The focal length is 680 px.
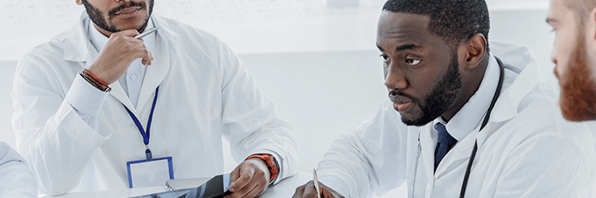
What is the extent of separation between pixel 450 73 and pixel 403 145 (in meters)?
0.45

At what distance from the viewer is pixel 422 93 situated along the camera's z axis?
5.59 ft

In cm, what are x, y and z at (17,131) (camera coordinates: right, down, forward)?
(-92, 11, 219)

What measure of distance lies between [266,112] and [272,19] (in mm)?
1763

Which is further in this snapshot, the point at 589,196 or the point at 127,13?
the point at 127,13

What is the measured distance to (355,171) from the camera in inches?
79.5

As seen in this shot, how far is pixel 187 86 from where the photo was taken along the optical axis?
2.30m

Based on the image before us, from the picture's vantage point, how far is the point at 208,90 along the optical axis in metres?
2.34

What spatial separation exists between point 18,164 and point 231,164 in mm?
2184

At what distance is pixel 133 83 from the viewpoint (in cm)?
223

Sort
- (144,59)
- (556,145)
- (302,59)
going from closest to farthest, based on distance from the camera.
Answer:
(556,145) → (144,59) → (302,59)

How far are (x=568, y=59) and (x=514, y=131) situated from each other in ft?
1.59

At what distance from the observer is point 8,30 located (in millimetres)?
3727

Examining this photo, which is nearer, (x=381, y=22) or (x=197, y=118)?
(x=381, y=22)

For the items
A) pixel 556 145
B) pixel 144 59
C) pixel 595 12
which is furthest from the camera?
pixel 144 59

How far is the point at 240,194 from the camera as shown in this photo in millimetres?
1811

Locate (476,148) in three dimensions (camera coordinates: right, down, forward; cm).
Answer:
(43, 12, 167)

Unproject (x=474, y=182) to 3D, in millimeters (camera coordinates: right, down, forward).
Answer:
(420, 199, 1655)

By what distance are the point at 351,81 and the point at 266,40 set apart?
514 mm

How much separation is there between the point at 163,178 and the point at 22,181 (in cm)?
51

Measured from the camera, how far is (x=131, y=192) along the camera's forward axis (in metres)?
1.94

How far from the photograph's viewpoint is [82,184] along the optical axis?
2.35 meters

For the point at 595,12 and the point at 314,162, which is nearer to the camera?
the point at 595,12
